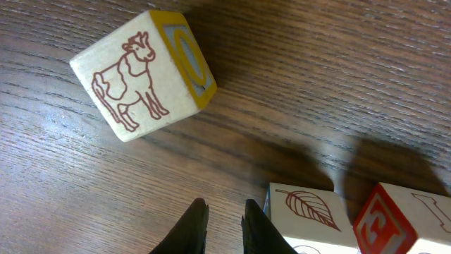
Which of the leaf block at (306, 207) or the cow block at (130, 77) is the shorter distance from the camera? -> The cow block
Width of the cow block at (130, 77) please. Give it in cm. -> ~4 cm
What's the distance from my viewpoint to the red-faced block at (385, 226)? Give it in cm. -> ~9 cm
